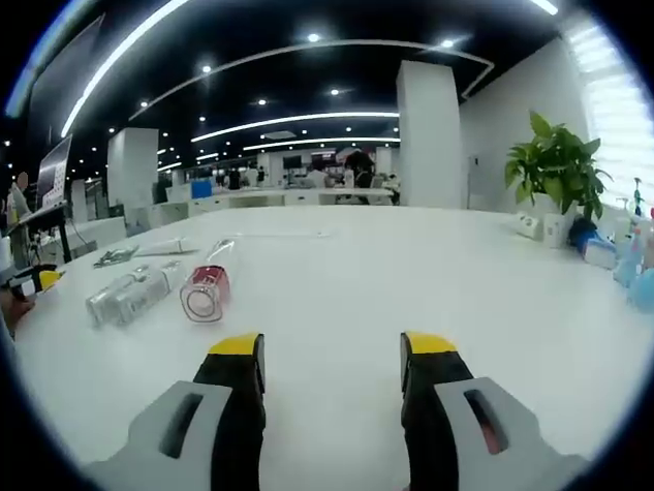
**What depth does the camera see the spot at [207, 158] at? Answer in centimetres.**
About 475.1cm from the camera.

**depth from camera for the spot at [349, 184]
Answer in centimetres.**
About 314.0cm.

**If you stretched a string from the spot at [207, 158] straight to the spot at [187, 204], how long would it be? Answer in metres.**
The distance is about 2.755m.

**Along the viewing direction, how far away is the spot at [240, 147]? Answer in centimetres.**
Around 468.6cm.

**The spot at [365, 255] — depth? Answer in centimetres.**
It's 38.7cm away.

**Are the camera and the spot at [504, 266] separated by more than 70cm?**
Nope

